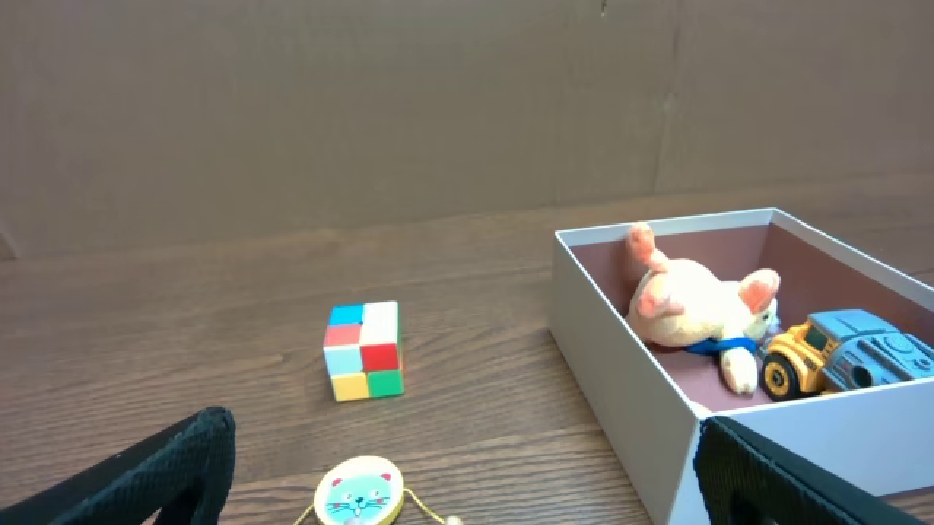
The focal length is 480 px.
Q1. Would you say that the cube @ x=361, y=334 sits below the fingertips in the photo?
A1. no

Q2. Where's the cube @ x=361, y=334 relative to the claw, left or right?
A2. left

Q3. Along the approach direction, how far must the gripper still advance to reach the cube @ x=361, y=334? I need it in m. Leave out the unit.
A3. 0.199

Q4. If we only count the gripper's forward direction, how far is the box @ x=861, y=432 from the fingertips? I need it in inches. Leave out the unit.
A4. 3.7

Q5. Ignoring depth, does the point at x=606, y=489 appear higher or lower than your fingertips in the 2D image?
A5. lower

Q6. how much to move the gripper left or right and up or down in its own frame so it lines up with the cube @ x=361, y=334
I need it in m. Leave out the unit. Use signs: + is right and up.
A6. -0.073, -0.114

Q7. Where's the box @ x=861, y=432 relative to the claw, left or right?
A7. right

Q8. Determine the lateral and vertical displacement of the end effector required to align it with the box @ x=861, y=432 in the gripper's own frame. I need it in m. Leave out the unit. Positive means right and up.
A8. 0.188, -0.098

